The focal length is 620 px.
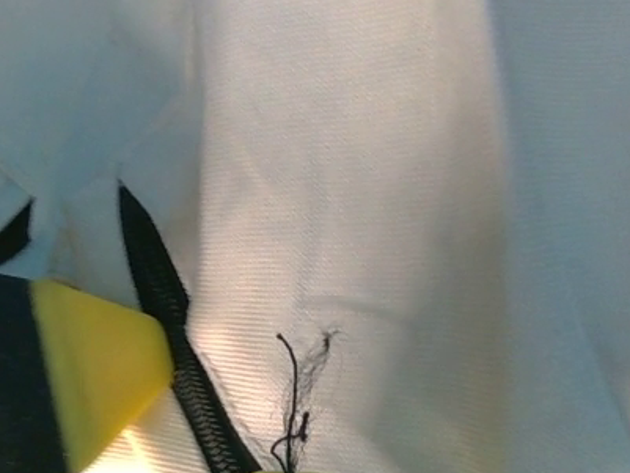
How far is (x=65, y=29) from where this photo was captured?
0.23 m

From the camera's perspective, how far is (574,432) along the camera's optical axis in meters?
0.16

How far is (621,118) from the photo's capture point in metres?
0.19

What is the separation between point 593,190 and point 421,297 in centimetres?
6.4

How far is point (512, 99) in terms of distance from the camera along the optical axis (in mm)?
188

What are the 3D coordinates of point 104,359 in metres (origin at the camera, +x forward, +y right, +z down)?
(0.124, -0.044, 0.025)

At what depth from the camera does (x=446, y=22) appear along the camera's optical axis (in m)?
0.20

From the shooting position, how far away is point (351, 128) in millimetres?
187

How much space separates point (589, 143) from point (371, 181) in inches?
2.69

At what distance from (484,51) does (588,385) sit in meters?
0.10

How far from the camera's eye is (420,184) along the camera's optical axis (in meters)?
0.18

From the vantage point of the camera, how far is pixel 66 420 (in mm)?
108

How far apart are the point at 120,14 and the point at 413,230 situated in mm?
133

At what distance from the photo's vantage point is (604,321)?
181mm

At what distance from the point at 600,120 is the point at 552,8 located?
0.121ft

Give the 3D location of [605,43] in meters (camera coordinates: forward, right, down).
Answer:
(0.193, 0.087, -0.058)

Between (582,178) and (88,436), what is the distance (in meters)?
0.15

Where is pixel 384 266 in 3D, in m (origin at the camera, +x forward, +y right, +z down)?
(0.174, 0.019, 0.009)
